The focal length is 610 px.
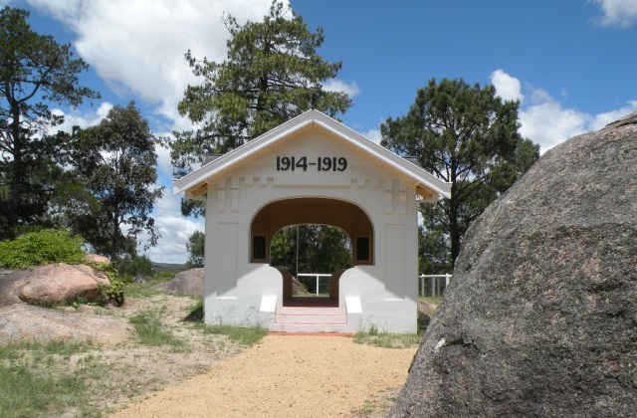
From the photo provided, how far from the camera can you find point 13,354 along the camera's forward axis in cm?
901

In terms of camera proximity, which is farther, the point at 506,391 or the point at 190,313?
the point at 190,313

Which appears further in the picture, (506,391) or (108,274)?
(108,274)

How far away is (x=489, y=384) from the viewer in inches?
132

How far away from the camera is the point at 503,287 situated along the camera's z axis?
3543 mm

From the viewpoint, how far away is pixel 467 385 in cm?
344

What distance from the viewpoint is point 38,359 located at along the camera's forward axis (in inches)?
341

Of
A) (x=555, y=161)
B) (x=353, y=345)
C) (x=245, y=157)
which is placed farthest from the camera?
(x=245, y=157)

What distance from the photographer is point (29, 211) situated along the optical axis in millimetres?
28844

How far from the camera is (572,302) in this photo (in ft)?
10.6

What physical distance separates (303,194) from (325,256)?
18974mm

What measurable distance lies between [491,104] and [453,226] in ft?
21.0

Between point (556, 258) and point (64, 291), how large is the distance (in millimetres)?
12596

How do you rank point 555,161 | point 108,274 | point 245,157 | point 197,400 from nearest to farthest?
point 555,161
point 197,400
point 245,157
point 108,274

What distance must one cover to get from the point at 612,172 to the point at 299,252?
30.0 m

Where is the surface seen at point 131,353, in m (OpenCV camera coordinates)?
(-2.93, 2.27, 9.62)

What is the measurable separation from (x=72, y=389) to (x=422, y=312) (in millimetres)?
11093

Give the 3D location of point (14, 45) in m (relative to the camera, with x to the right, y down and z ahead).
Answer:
(-14.12, -7.60, 28.50)

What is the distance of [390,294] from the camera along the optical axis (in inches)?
545

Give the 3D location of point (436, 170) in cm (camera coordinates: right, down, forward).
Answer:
(587, -191, 3056)

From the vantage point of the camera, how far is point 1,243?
607 inches

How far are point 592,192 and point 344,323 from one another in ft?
34.1

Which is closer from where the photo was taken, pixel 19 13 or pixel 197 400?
pixel 197 400
